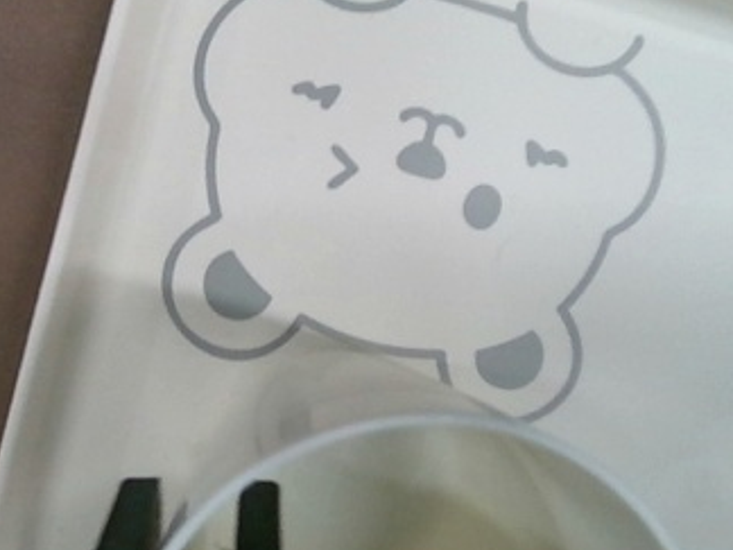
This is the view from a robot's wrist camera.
Distance of point (677,494) from the lens? 21.2 centimetres
Distance of point (446,263) from the lens? 19.5 centimetres
Distance of point (639,62) from the lens? 19.6 centimetres
Distance of point (720,435) from the lens? 21.2 centimetres
Distance of point (157,392) from the lens? 18.8 centimetres
Distance of point (616,490) from the lens? 16.8 centimetres
If you stretched a string from point (616,490) straight to point (677,494), how long would it be? 5.1 centimetres
